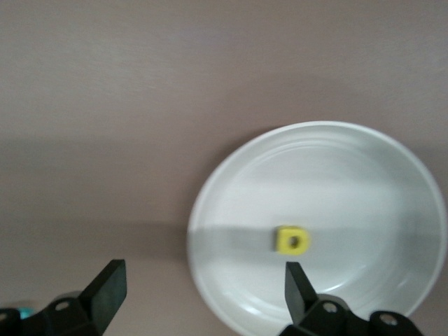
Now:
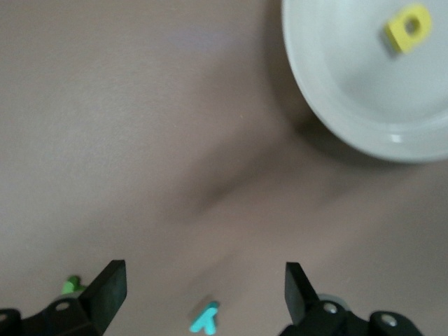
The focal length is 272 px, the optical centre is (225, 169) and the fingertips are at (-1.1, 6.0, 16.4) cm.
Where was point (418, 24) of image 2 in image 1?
[299, 244]
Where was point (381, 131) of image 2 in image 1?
[240, 294]
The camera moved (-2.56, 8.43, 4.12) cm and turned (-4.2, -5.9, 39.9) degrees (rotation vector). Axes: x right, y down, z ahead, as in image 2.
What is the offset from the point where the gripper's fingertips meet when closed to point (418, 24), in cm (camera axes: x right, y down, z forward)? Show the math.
Same point in image 1: (299, 244)
Lens distortion: small
Corrected for the turn = (299, 244) rotated by (4.2, 5.9, -39.9) degrees = (353, 151)
Shift in y = 151 − 24 = 127 px
Pixels from centre = 151 − 169 = -18 px
Depth = (focal length × move down − pixels from centre × move ahead) ÷ shift = (272 × 8.43 − (-18) × 4.12) ÷ 127 = (2292.96 − (-74.16)) ÷ 127 = 2367.12 ÷ 127 = 18.6 cm
Right of the camera ≈ 13.4 cm
Down from the camera ≈ -10.0 cm
Offset = (right, down, depth) − fingertips = (13.4, -10.0, 18.6) − (-1.1, 6.0, 16.4) = (14.5, -16.0, 2.2) cm
Between the fingers? no
